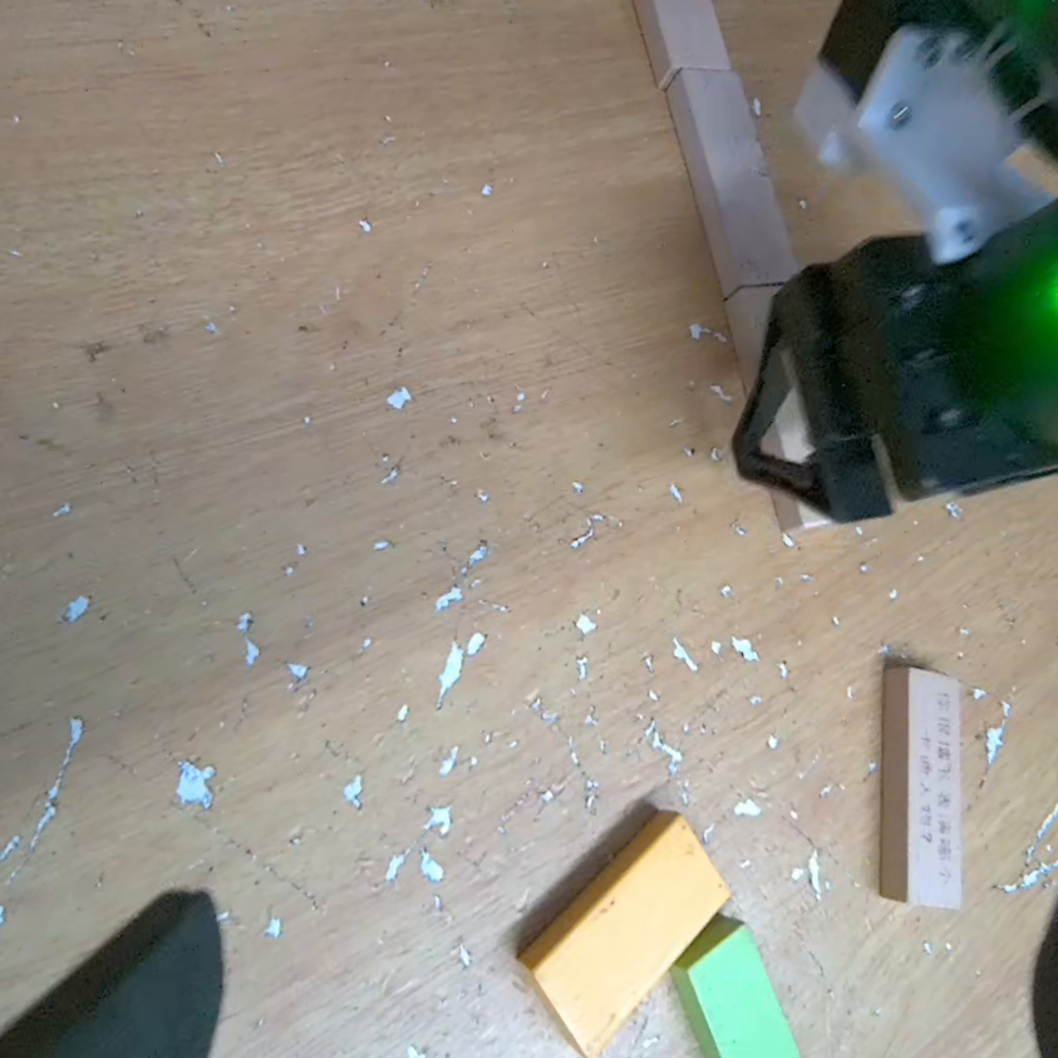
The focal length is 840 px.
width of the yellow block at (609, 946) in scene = 3 cm
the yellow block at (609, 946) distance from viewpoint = 24 cm
